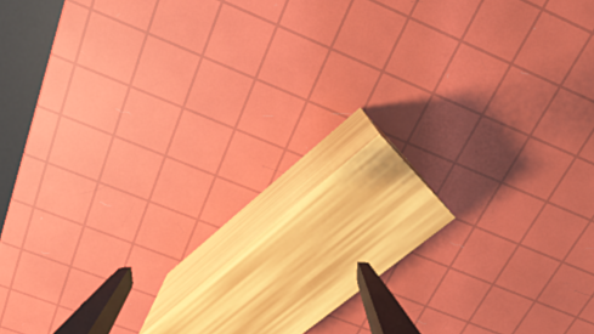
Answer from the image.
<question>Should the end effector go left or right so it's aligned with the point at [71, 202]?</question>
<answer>left</answer>
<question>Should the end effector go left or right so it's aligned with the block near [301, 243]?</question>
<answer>right</answer>
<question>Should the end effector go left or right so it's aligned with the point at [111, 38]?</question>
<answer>left</answer>
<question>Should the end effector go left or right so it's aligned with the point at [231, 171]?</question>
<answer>left</answer>
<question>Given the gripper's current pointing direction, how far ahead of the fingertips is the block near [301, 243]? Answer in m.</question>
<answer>0.059 m</answer>
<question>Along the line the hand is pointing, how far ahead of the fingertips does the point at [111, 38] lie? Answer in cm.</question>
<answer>11.1 cm</answer>
